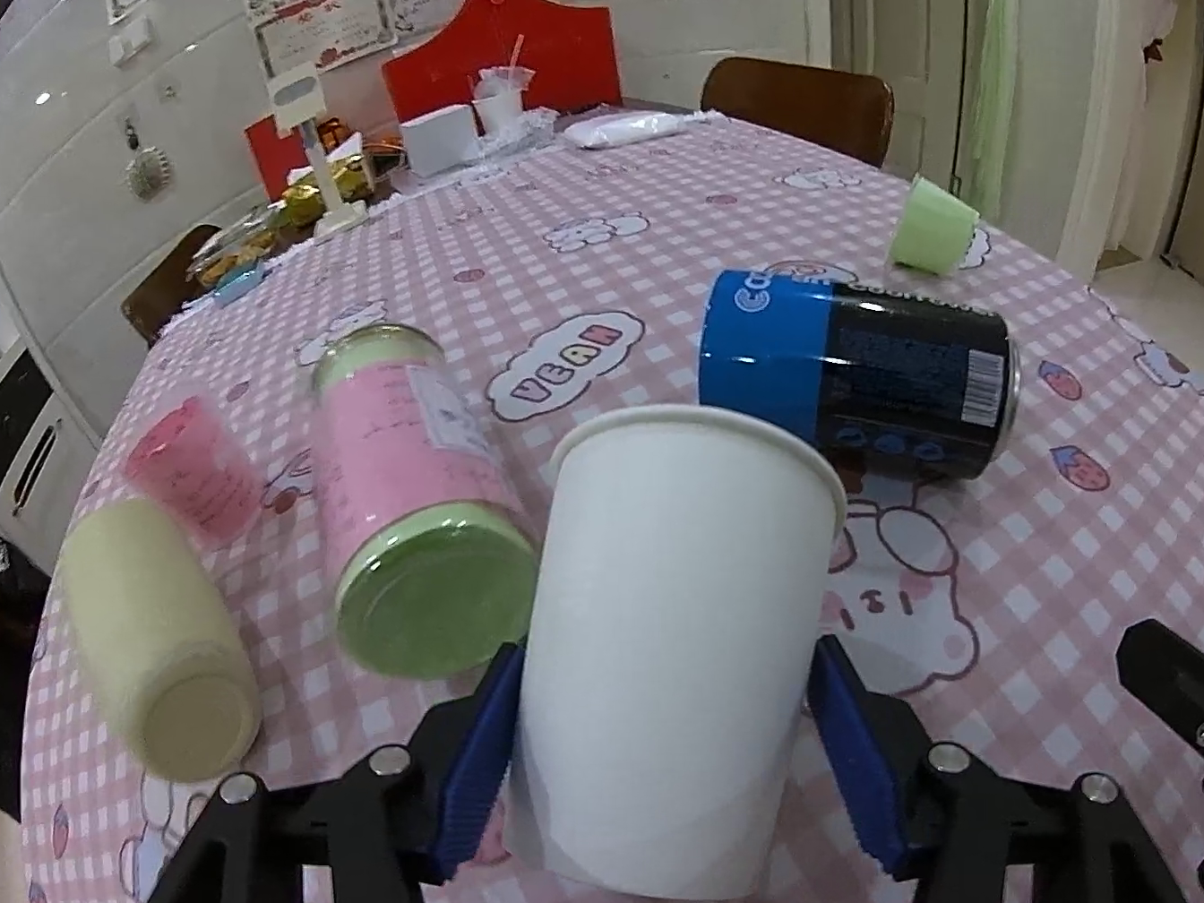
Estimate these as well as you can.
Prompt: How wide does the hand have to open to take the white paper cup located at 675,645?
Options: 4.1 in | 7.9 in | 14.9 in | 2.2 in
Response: 2.2 in

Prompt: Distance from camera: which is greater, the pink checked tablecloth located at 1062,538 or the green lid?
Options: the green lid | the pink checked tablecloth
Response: the pink checked tablecloth

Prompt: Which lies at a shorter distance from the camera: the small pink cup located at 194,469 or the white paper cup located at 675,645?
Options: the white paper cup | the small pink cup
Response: the white paper cup

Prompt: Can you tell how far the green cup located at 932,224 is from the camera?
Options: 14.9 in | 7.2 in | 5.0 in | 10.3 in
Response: 10.3 in

